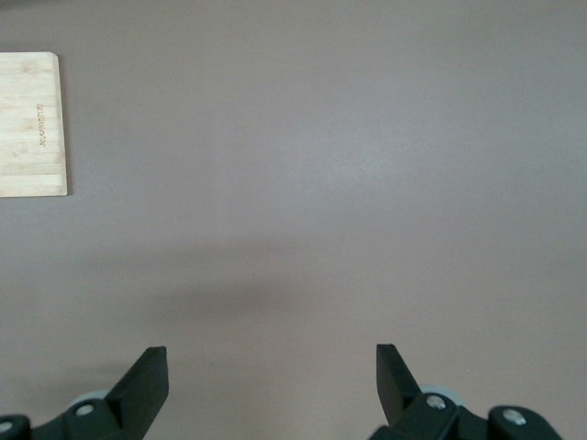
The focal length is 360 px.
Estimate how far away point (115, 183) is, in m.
0.618
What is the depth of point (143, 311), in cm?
63.7
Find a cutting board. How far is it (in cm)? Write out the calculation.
Position in the image: (31, 114)
Edge pixels: (33, 52), (33, 195)
Size in pixels = 195 - 52 = 143 px
True size ≈ 23.8 cm
Distance from the camera = focal length · true size / size in pixels = 360 · 23.8 / 143 = 59.9 cm
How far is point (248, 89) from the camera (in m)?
0.603
